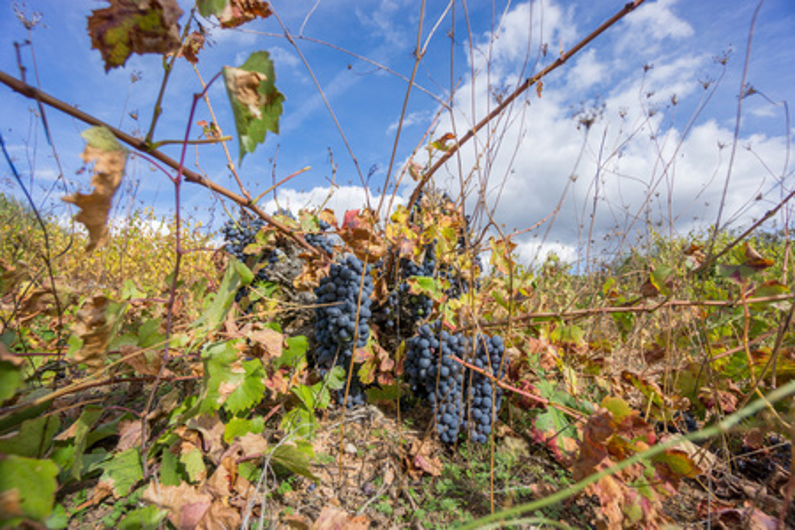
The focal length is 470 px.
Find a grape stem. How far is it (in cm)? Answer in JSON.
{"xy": [523, 393], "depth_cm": 56.4}
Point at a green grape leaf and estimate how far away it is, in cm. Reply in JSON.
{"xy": [253, 99], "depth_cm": 35.4}
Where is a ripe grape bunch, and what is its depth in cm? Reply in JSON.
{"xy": [343, 318], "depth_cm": 65.8}
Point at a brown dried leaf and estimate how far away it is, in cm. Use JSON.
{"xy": [101, 184], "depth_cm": 33.1}
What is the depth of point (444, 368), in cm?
63.2
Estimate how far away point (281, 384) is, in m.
0.630
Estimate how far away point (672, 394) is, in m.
0.718
